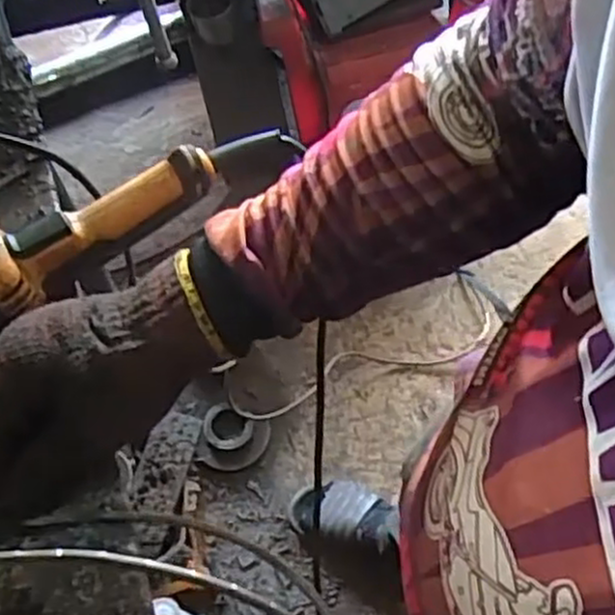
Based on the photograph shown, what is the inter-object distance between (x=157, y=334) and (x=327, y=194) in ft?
0.365

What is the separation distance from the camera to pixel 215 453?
1315 millimetres

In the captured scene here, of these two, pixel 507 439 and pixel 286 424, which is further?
pixel 286 424

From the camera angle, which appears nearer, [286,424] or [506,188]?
[506,188]

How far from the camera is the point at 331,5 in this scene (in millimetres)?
1442

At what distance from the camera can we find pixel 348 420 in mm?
1361

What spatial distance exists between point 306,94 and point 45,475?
124.2 centimetres

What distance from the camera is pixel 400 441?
4.369ft

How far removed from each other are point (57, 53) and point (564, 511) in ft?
5.688

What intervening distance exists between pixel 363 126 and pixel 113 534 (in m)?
0.250

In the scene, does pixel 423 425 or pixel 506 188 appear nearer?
pixel 506 188

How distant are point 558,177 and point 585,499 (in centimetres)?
16.2

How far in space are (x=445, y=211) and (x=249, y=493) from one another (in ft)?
3.334

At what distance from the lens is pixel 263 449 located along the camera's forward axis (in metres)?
1.333

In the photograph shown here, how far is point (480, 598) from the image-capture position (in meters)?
0.298

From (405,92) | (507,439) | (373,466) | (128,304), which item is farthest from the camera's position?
(373,466)

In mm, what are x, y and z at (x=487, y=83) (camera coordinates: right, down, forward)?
(80, -100, 340)

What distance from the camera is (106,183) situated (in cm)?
158.4

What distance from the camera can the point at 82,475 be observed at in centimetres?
41.2

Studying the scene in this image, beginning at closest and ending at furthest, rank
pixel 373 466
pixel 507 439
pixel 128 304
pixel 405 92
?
pixel 507 439 < pixel 405 92 < pixel 128 304 < pixel 373 466

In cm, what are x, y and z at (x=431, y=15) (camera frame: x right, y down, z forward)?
(25.0, -59.2, 153.0)

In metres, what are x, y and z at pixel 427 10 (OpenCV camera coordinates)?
(0.241, -0.601, 1.523)

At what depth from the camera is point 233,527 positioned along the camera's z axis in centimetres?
127.3
